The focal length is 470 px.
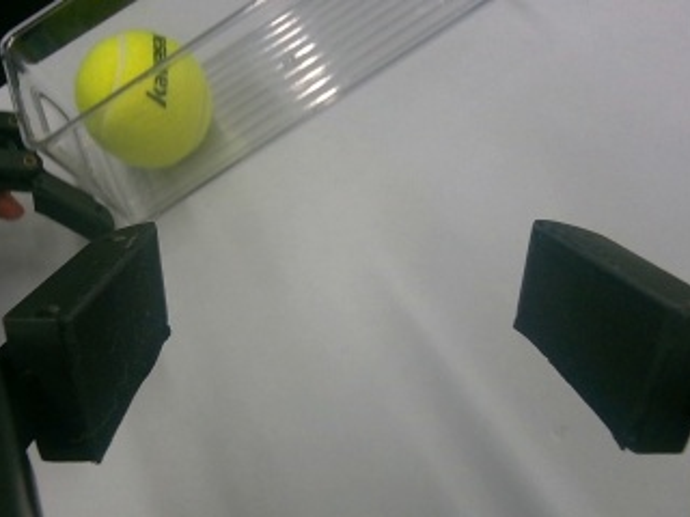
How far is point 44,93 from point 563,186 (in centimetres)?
26.0

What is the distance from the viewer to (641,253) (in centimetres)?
18.4

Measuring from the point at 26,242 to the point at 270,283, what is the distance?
16.8 centimetres

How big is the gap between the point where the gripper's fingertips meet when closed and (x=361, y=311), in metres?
0.087

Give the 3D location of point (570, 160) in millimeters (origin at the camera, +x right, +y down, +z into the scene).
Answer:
(96, -42, 208)

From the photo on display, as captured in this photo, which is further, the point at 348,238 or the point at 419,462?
the point at 348,238

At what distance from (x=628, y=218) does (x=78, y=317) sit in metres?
0.196

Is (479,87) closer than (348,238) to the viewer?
No

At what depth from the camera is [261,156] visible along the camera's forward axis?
253 mm

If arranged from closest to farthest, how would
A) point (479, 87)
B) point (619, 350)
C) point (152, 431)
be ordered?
1. point (619, 350)
2. point (152, 431)
3. point (479, 87)

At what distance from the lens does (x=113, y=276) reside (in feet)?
0.252

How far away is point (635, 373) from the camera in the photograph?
7.7cm

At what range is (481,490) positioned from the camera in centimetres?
15.9

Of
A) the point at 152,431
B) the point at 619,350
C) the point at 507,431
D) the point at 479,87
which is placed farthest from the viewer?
the point at 479,87

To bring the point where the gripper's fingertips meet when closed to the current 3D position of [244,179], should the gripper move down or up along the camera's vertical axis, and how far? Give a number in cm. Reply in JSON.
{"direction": "up", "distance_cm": 5.1}

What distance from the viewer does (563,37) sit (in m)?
0.241

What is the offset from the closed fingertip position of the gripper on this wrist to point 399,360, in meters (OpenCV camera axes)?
(0.021, 0.031, 0.072)

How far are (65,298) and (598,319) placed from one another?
0.088 m

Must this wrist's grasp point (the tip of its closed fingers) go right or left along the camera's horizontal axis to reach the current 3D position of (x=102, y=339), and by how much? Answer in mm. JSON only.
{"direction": "left", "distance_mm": 39}

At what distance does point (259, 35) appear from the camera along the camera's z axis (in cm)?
30.2

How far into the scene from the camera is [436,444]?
0.552ft

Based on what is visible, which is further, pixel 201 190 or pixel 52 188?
pixel 201 190

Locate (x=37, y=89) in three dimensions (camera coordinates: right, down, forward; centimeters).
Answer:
(-16.2, -8.9, 23.3)

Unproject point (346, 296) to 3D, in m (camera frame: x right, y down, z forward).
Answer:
(0.000, 0.016, 0.203)

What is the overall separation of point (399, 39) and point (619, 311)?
23.1cm

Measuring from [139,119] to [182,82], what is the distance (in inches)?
1.07

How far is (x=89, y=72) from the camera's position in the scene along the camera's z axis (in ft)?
0.692
